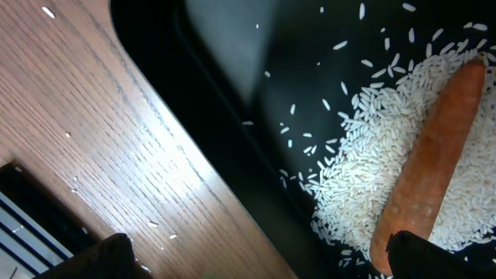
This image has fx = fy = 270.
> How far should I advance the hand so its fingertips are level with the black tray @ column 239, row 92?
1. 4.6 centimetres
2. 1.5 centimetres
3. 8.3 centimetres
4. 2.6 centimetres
3. 8.3 centimetres
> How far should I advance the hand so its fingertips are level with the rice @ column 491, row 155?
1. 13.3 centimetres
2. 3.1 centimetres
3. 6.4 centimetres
3. 6.4 centimetres
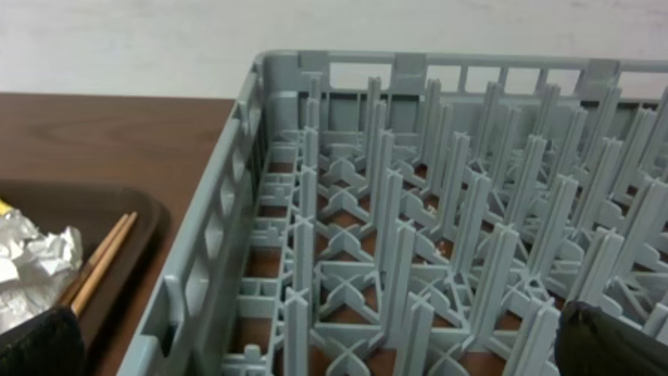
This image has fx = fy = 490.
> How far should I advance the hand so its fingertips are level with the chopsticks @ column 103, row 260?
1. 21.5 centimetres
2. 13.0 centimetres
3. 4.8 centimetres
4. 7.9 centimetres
1. 21.5 centimetres
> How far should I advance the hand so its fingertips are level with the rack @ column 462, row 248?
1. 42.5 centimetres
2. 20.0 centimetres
2. 20.0 centimetres
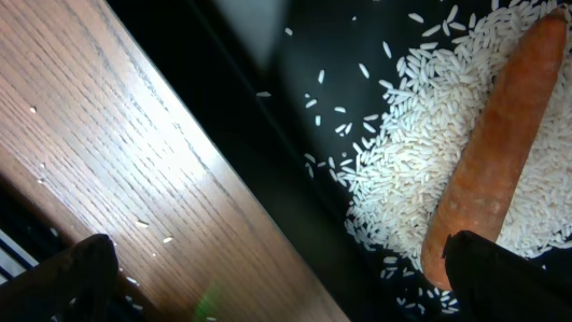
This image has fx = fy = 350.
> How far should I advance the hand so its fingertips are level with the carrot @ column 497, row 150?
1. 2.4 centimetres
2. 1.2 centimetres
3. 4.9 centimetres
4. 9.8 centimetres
3. 4.9 centimetres
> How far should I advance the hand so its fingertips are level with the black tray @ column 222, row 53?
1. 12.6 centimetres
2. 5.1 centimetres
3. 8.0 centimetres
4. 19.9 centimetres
3. 8.0 centimetres
